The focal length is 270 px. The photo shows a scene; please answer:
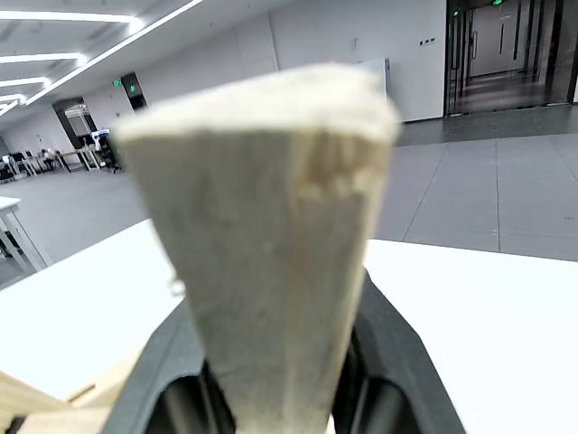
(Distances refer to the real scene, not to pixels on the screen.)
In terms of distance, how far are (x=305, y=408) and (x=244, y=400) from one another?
1.4cm

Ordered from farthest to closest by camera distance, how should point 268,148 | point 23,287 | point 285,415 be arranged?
point 23,287 → point 285,415 → point 268,148

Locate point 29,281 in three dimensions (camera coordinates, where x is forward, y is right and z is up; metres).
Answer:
(0.563, -0.533, -0.098)

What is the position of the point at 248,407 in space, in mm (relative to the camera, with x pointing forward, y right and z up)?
(62, -9, -39)

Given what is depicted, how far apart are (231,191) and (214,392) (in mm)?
45

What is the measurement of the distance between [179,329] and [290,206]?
0.04 m

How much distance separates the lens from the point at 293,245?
0.05 metres

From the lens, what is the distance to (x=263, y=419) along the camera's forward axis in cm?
6.4

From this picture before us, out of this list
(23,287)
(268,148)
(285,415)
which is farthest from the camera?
(23,287)

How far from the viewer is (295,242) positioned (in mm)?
46

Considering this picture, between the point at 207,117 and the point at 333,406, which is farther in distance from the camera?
the point at 333,406

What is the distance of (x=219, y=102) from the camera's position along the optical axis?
4.4cm

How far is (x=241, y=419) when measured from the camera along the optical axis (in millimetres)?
64

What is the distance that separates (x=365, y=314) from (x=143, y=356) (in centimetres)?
5.1

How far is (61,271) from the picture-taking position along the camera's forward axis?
579mm

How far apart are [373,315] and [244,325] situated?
0.104 feet

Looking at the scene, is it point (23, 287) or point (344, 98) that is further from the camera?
point (23, 287)

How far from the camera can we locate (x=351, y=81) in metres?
0.05

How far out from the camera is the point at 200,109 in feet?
0.14

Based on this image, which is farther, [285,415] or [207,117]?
[285,415]

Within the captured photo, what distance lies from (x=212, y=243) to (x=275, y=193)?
0.01 m

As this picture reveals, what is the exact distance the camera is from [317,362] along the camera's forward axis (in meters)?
0.06

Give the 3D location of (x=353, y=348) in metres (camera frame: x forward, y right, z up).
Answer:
(0.060, 0.014, -0.025)
